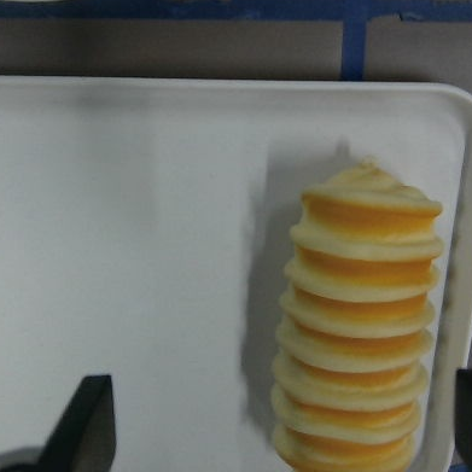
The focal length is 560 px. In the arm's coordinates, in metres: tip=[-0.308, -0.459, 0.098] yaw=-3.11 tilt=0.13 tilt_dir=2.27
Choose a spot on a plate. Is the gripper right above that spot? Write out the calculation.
Plate: at (56, 231)
Going straight down, the gripper lands at: (247, 263)
Gap right in the picture: about -0.083 m
Gap up in the picture: about 0.020 m
Picture right, in the arm's axes = (cos(yaw), sin(yaw)) = (cos(-3.11), sin(-3.11)) = (-1.000, -0.032)
Picture up, in the arm's axes = (-sin(yaw), cos(yaw)) = (0.032, -1.000)
Move = gap right * picture right + gap up * picture up = -0.083 * (-1.000, -0.032) + 0.020 * (0.032, -1.000) = (0.084, -0.017) m
Goal = tip + move = (-0.308, -0.459) + (0.084, -0.017) = (-0.224, -0.476) m
Distance to move = sqrt(0.084^2 + (-0.017)^2) = 0.086 m
Lined up (within 0.02 m)? 0.086 >= 0.02, so no
